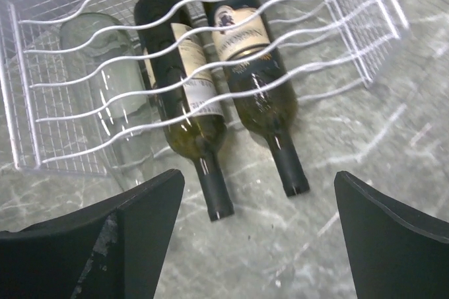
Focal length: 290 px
Where would you grab the wine rack seen at column 32, row 6, its left or right side, to pull it in toward the middle of the image?
=> right
Which direction, right or left, do you sweep the dark green wine bottle seen at column 195, row 136 to get it farther from the gripper, as the camera sees it?
=> left
